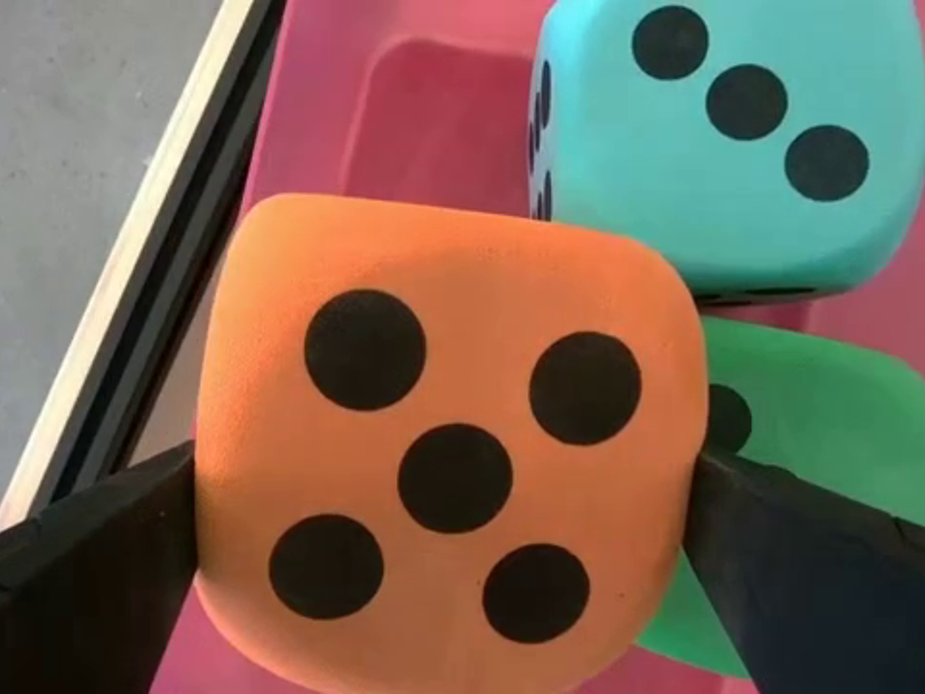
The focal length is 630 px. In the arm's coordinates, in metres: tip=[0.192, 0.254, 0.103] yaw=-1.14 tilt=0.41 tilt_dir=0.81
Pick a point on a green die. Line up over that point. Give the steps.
Green die: pixel (845, 434)
Going straight down, the gripper lands at: (444, 461)
Error right in the picture ≈ 0.076 m
Error up in the picture ≈ 0.003 m
Picture right, in the arm's axes = (cos(yaw), sin(yaw)) = (cos(-1.14), sin(-1.14)) = (0.418, -0.909)
Picture up, in the arm's axes = (-sin(yaw), cos(yaw)) = (0.909, 0.418)
Move = error right * picture right + error up * picture up = 0.076 * (0.418, -0.909) + 0.003 * (0.909, 0.418) = (0.034, -0.068) m
Target = tip + move = (0.192, 0.254) + (0.034, -0.068) = (0.226, 0.186) m
Length of the move = sqrt(0.034^2 + (-0.068)^2) = 0.076 m
Lined up before the move (within 0.02 m)? 0.076 >= 0.02, so no
